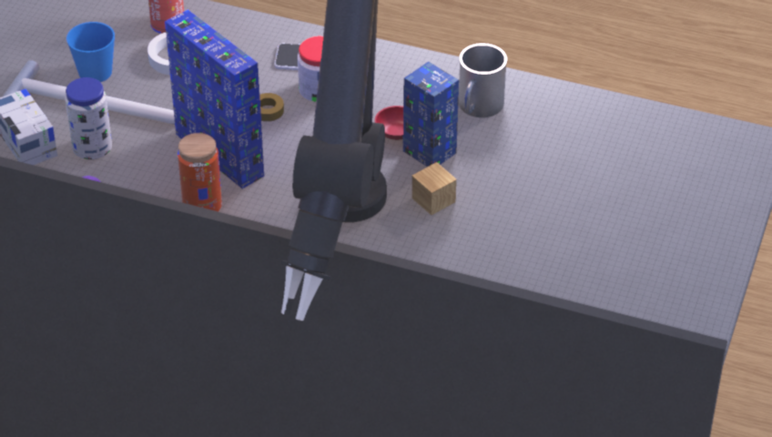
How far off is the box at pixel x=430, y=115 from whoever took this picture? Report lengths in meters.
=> 3.48
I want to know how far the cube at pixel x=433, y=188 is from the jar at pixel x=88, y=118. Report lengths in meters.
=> 0.62
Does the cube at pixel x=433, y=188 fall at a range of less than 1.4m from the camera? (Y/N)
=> N
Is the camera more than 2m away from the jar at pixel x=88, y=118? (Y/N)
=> Y
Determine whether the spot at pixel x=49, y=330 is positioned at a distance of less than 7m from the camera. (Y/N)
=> Y
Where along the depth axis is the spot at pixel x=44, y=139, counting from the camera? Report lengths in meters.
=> 3.55
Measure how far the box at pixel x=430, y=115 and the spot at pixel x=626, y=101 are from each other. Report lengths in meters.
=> 0.43
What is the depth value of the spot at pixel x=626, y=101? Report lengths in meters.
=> 3.70
